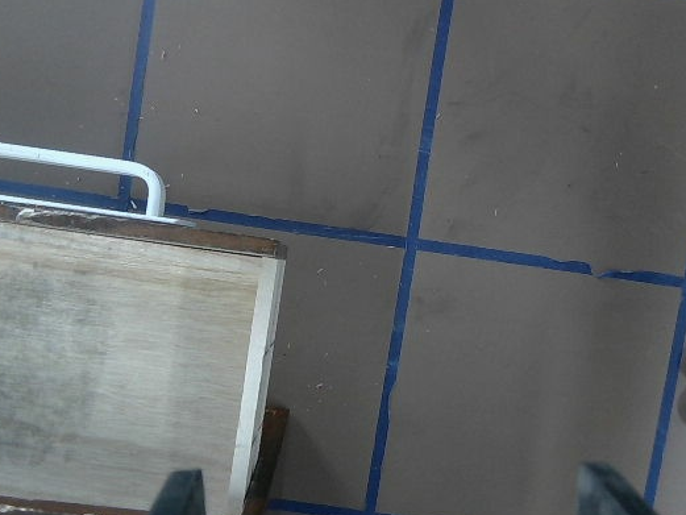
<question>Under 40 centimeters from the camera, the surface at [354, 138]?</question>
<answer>nope</answer>
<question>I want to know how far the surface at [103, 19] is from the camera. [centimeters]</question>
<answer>50.2 centimeters</answer>
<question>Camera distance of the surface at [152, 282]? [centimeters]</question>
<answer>39.0 centimeters</answer>
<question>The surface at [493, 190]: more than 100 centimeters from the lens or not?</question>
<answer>nope</answer>
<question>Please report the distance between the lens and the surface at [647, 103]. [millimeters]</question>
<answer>509 millimeters</answer>
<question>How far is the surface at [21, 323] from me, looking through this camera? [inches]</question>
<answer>15.3 inches</answer>
